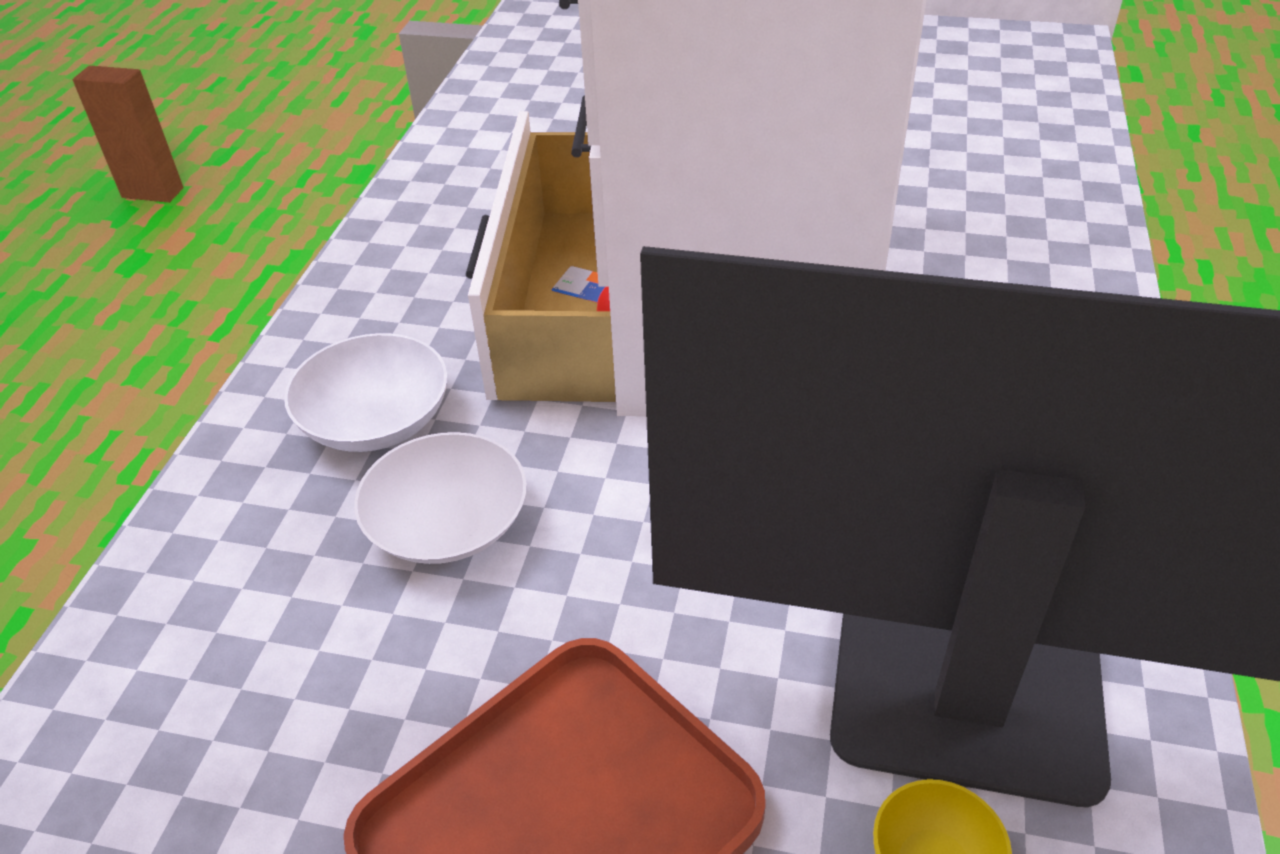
Quick check: how far is the bowl located at (440,497) from the monitor located at (968,495)? Answer: 55 centimetres
Could you estimate how far the bowl located at (440,497) is from the camera? Answer: 111 centimetres
Where along the depth axis is the monitor located at (968,495), counting from the camera? Answer: 77 centimetres
camera to the point at (199,437) distance pls Answer: 119 centimetres
depth of the point at (384,382) Answer: 124 centimetres
Report the depth value at the point at (245,91). Answer: 372 centimetres
